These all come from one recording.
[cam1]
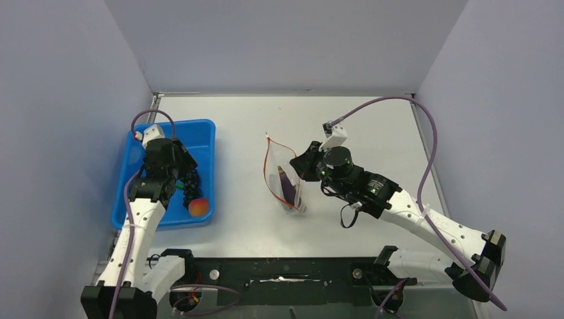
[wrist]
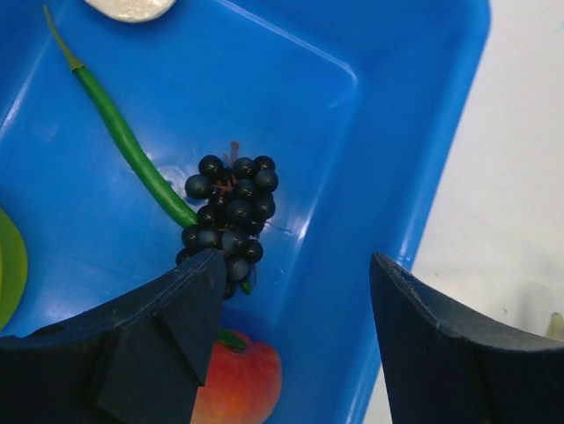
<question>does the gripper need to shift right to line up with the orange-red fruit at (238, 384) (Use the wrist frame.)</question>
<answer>no</answer>
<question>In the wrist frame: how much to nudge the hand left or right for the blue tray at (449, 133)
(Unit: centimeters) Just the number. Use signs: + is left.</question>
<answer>-9.0</answer>
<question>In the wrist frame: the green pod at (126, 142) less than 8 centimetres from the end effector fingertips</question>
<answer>no</answer>
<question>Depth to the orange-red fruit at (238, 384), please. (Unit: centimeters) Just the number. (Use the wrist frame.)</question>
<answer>24.2</answer>
